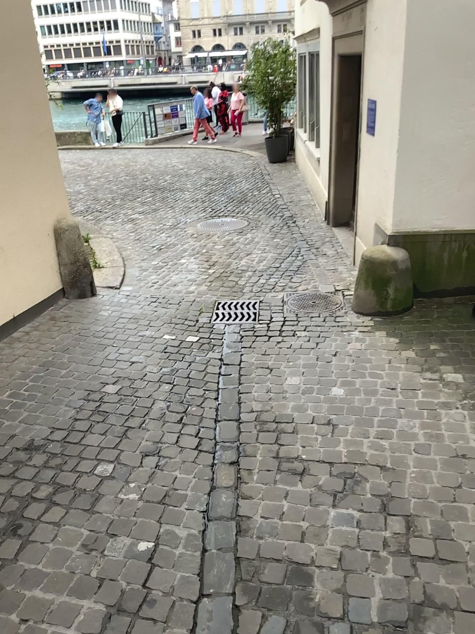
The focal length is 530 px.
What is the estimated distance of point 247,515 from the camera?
7.15ft

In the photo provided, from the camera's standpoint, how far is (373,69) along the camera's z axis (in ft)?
14.6

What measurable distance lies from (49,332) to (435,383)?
2732 millimetres

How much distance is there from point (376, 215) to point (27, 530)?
3.65 m

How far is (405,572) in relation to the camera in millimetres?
1838

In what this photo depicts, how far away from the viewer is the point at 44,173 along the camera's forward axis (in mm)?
4180

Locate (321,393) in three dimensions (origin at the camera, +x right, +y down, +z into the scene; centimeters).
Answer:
(49, 48, 303)

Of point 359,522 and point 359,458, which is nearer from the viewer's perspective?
point 359,522

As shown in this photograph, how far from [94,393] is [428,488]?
1.89 m

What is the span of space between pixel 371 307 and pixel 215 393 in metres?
1.59

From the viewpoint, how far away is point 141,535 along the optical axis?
209 cm

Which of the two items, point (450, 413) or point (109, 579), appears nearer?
point (109, 579)

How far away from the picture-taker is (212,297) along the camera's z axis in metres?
4.67

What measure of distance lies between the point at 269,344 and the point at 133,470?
1551mm

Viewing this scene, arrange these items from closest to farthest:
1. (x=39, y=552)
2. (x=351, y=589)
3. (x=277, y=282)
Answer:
(x=351, y=589) < (x=39, y=552) < (x=277, y=282)

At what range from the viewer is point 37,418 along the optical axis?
9.39 feet

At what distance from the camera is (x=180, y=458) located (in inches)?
100

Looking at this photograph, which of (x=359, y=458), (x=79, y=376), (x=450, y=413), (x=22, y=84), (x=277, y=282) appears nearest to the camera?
(x=359, y=458)

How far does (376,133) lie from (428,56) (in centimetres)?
96

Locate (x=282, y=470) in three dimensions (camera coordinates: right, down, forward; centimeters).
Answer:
(21, 74, 242)

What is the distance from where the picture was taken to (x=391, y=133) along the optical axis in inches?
159

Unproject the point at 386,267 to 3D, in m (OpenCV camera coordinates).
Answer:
(1.14, -0.32, 4.00)

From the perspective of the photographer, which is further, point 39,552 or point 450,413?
point 450,413
